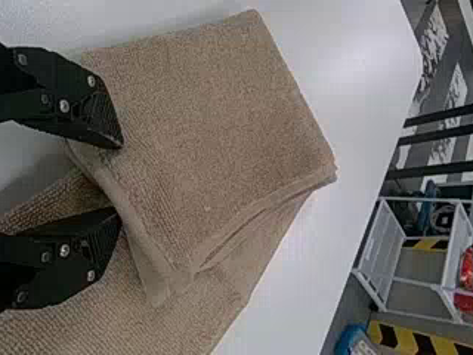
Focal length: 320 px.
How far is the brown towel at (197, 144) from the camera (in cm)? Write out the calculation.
Physical size: about 16.5 cm
Edge pixels: (140, 40), (248, 237)
Apparent size = sqrt((248 - 140)^2 + (237 - 40)^2) = 225 px
Depth = focal length * physical size / apparent size = 320 * 16.5 / 225 = 23.5 cm
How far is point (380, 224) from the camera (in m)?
1.943
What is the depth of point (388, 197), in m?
1.985
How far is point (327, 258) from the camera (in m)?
0.353
